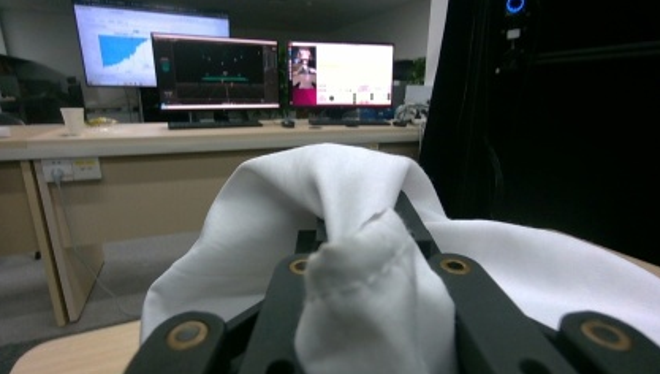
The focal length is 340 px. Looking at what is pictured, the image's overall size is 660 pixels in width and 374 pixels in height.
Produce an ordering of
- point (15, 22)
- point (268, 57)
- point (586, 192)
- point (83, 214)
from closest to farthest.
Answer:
1. point (586, 192)
2. point (83, 214)
3. point (268, 57)
4. point (15, 22)

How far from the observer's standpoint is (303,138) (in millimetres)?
1553

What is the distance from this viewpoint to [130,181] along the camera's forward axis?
52.67 inches

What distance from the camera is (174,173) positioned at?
1398 mm

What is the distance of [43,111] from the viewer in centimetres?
448.2

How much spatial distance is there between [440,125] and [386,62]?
68.5 centimetres

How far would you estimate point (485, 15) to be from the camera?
4.191ft

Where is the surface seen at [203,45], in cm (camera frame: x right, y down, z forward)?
(-63.1, -70.6, 170.7)

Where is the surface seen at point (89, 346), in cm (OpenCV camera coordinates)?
(-23.7, 15.7, 33.6)

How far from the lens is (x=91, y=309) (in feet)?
4.74

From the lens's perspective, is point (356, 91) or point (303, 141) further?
point (356, 91)

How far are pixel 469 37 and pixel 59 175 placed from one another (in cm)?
162.4

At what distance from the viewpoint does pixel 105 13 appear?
12.809 feet

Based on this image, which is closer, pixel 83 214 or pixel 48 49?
pixel 83 214

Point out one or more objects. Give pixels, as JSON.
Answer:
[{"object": "fabric", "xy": [369, 306]}]

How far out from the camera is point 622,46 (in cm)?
100.6

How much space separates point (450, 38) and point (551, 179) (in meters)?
0.67

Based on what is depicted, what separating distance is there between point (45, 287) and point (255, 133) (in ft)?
4.04
